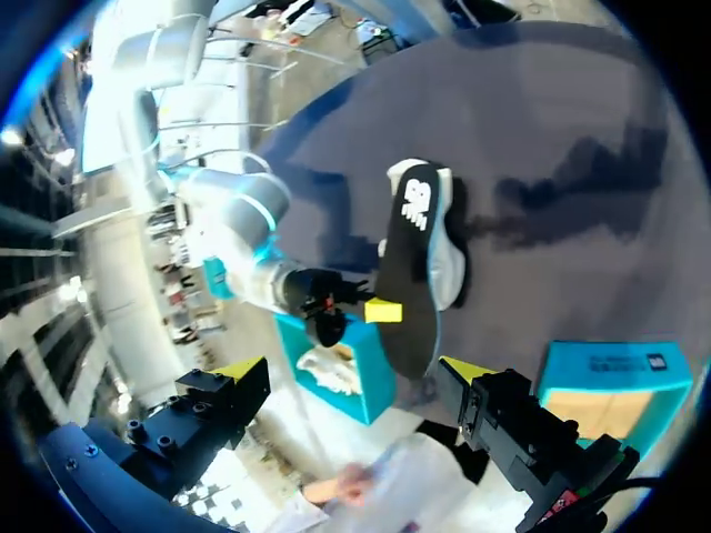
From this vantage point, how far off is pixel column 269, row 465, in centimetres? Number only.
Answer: 574.4
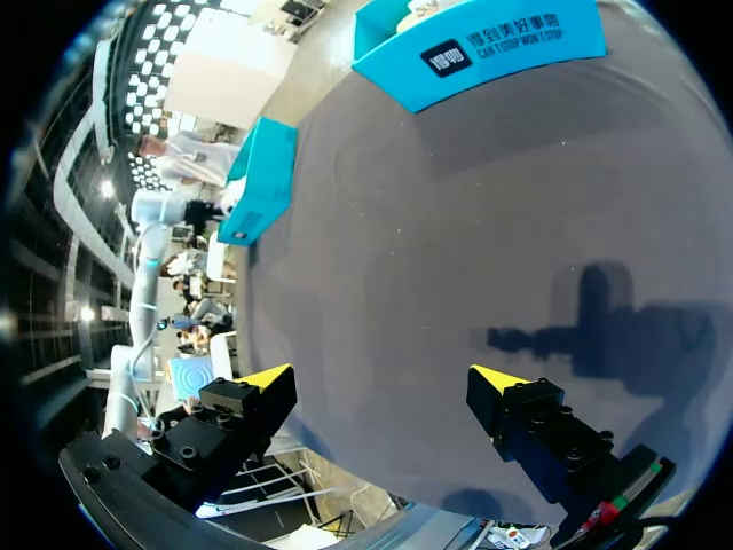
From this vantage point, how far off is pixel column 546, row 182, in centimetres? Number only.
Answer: 20.4
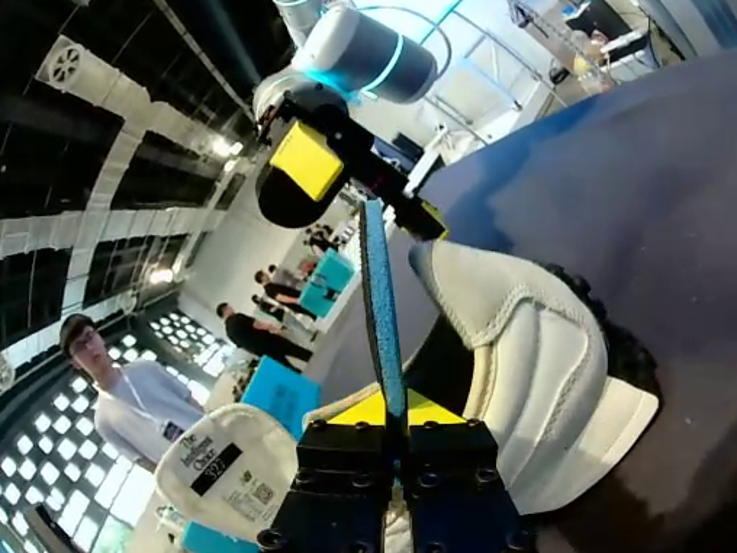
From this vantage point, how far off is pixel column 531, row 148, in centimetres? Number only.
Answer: 35.4
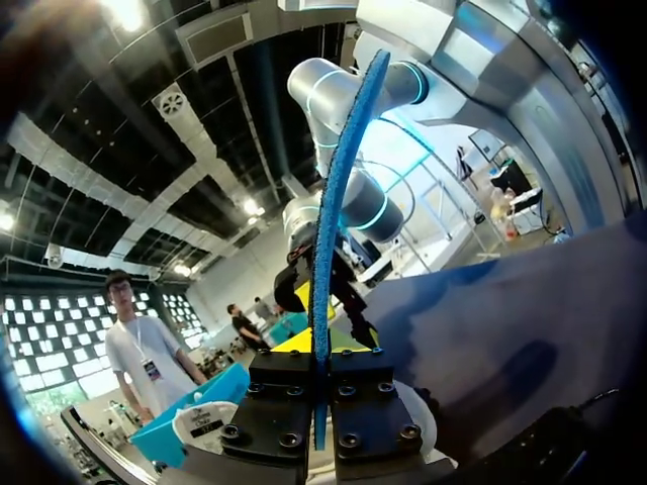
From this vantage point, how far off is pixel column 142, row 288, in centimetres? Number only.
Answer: 573.0
